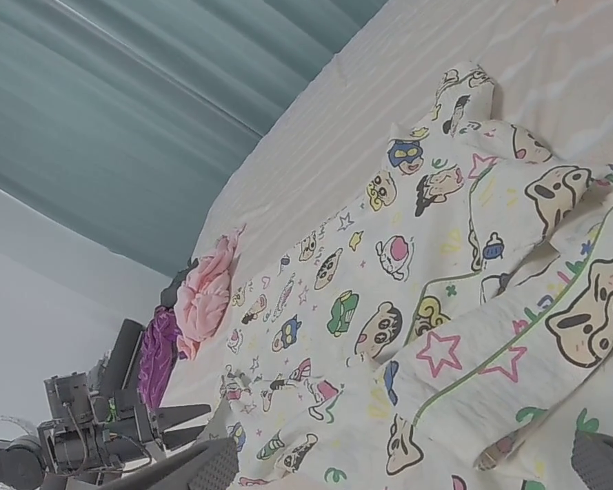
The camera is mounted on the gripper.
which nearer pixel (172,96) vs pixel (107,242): Pixel (172,96)
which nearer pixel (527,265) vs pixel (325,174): Pixel (527,265)
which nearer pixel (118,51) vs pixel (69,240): Pixel (118,51)
